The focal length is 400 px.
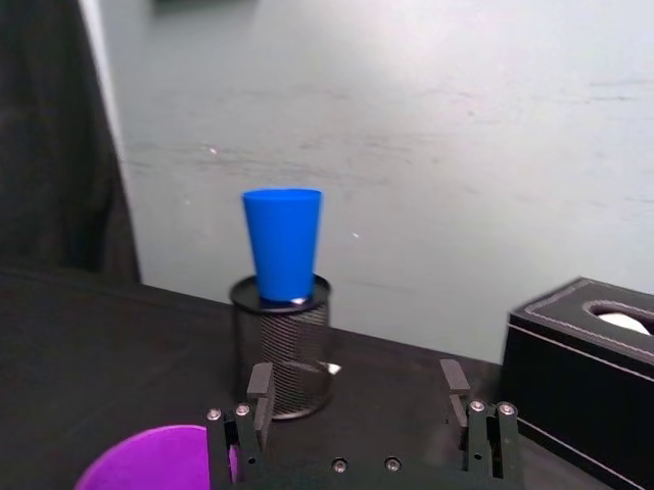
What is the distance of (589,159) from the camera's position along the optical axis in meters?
0.539

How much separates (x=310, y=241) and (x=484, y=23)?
45.8cm

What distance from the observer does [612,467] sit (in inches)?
10.29

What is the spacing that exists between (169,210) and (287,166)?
352 mm

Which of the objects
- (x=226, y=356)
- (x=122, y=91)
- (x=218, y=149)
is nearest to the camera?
(x=226, y=356)

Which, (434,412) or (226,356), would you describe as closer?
(434,412)

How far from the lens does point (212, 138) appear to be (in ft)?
2.708

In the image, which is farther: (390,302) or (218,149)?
(218,149)

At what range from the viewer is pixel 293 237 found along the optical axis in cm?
29.4

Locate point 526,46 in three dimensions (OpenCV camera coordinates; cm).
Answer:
(27.1, -27.0, 53.9)

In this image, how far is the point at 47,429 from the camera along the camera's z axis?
30.9 cm

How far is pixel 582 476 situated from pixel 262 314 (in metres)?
0.247

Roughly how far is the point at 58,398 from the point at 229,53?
64.6 centimetres

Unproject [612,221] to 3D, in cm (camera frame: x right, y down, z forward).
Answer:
(39.1, -3.4, 54.5)

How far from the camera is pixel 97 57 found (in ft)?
2.917

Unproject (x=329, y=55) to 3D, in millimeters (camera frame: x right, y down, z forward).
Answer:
(5, -318, 668)

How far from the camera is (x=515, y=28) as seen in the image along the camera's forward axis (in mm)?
539

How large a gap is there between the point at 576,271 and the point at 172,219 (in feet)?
2.680

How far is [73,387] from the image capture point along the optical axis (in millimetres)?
360

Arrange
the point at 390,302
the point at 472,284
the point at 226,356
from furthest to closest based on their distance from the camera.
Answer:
the point at 390,302
the point at 472,284
the point at 226,356

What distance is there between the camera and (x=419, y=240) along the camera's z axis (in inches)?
26.71

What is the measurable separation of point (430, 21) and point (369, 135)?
7.33 inches

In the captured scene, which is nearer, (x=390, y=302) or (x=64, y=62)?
(x=390, y=302)
